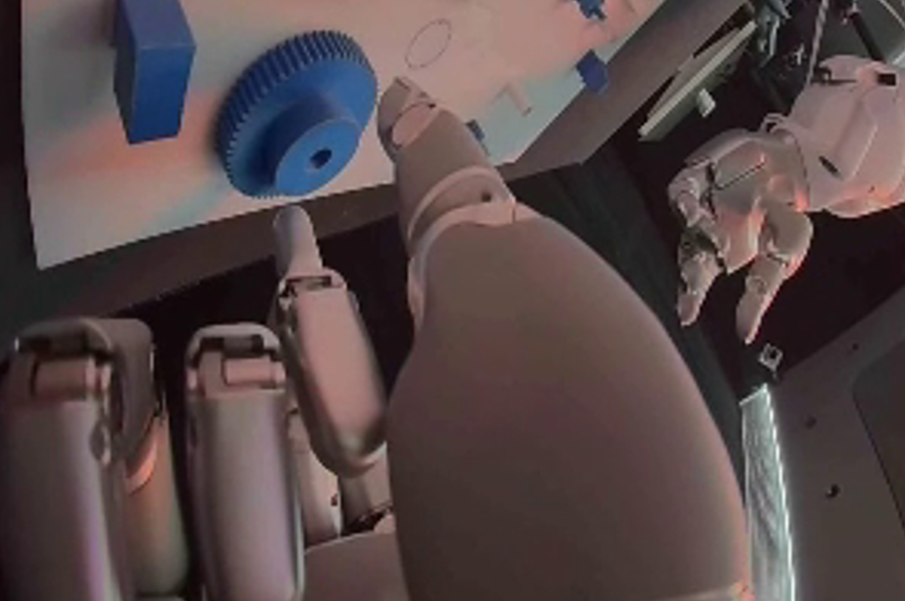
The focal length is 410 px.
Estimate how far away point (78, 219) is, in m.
0.11
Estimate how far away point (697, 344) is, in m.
2.08
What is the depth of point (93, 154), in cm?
9.8
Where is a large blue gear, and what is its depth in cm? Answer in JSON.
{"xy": [292, 121], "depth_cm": 12.4}
